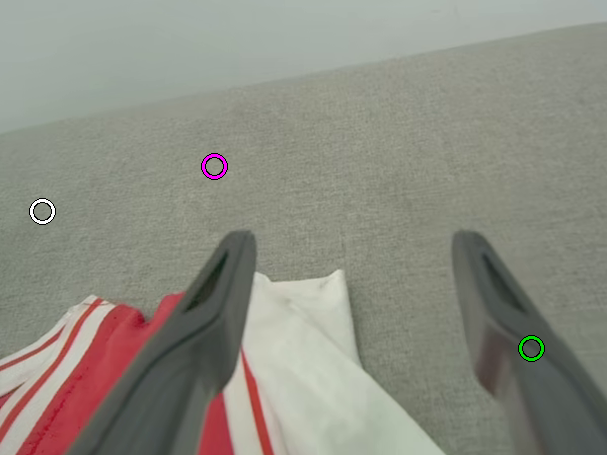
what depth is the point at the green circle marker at 3.0 in.
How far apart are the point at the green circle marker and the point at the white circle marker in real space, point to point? 13.2 in.
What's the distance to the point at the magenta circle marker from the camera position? 13.0 in.
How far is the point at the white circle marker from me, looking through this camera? 13.3 in.
